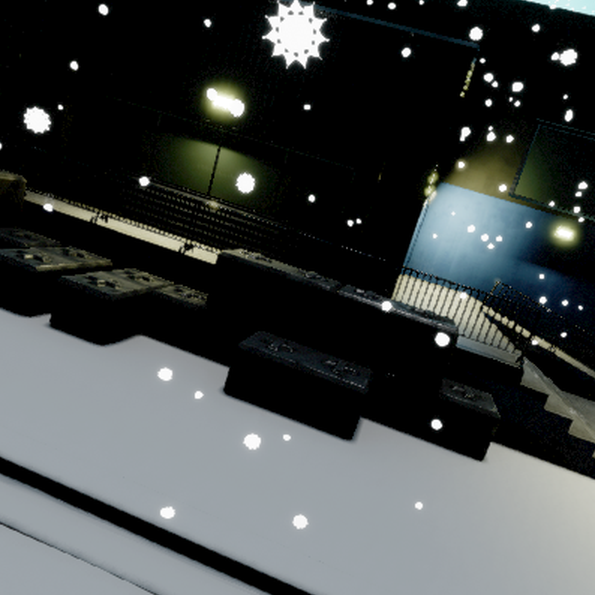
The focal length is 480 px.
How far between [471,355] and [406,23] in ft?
43.9

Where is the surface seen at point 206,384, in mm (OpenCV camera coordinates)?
(-1330, 1309, 7132)

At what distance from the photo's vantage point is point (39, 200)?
10201mm

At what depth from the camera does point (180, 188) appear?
35.5 feet

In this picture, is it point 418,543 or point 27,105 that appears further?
point 27,105

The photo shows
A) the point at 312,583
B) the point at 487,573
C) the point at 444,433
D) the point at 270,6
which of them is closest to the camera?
the point at 312,583

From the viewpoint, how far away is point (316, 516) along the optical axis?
15.7 feet

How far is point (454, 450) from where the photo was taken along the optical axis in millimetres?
7216

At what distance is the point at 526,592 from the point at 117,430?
4.54 meters

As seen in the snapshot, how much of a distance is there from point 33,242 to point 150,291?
8.54ft

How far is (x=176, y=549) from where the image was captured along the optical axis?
412 cm

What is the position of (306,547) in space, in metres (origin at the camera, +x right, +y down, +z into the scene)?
(0.10, 2.31, 4.31)

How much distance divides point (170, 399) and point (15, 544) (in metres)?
2.63

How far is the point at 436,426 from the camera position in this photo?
638 cm

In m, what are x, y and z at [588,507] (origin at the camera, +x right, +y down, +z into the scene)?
(4.23, 3.05, 6.65)

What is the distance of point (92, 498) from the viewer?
14.0ft

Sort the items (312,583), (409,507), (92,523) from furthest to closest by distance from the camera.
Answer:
1. (409,507)
2. (92,523)
3. (312,583)

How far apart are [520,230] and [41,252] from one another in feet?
48.7

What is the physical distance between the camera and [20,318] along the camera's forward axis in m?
7.60

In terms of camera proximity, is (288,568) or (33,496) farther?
(33,496)

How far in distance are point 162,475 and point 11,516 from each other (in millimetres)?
1277

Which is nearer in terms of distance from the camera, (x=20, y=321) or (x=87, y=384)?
(x=87, y=384)

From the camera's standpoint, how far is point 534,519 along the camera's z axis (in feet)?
19.4
